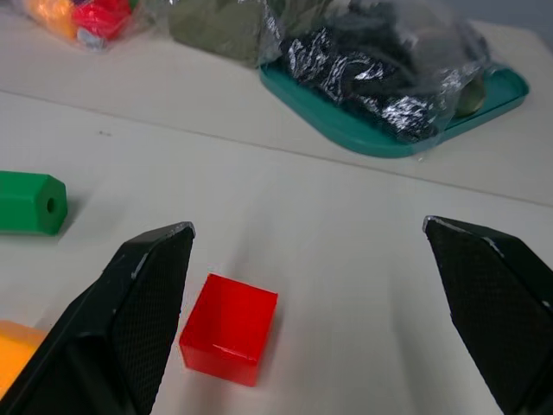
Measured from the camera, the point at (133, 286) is 64 millimeters away.
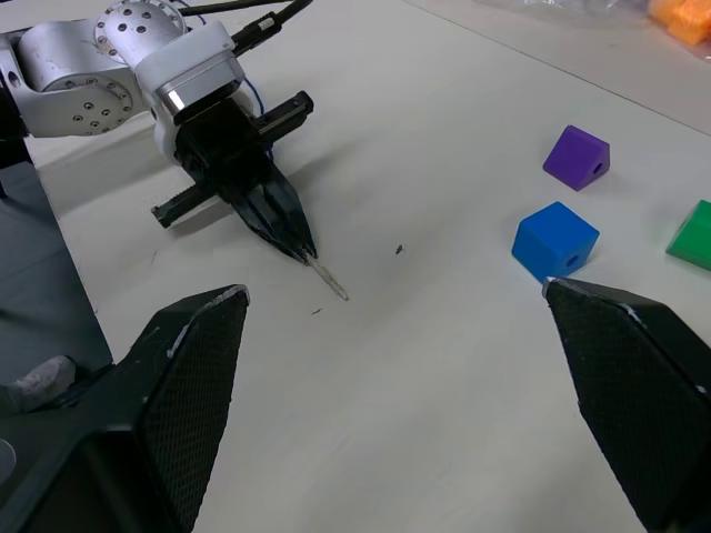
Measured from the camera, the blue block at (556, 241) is 222 millimeters away.
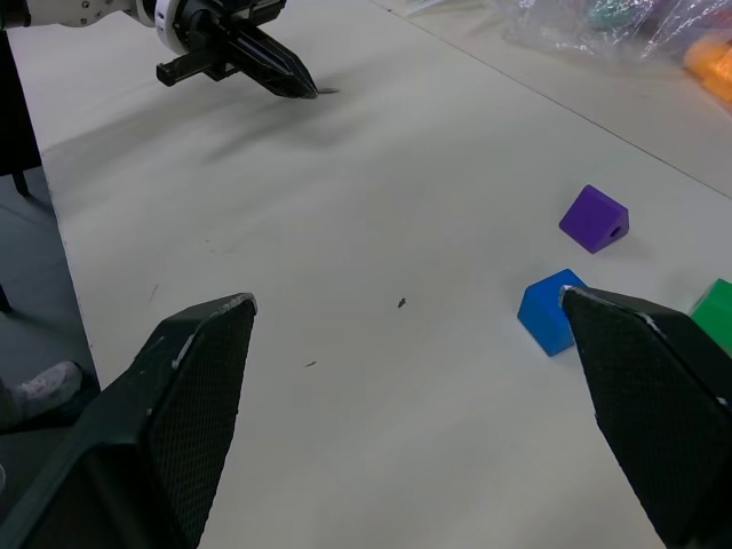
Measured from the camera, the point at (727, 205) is 296 millimeters away.
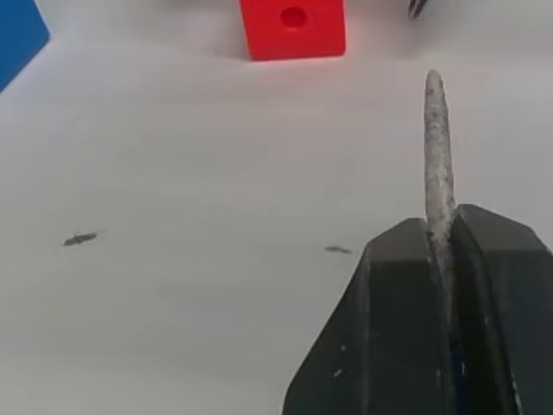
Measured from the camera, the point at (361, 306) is 72 millimeters away.
